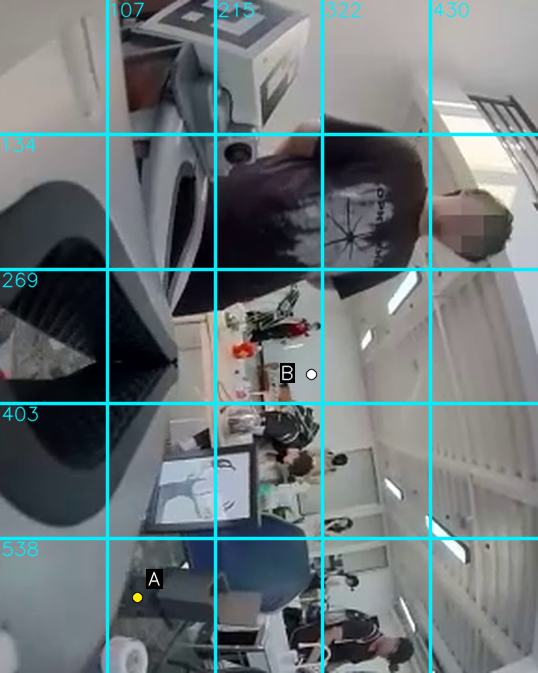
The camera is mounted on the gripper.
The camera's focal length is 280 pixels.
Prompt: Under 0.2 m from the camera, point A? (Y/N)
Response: N

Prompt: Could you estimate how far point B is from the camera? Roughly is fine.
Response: Around 5.1 m

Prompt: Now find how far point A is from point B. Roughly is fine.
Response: Around 4.9 m

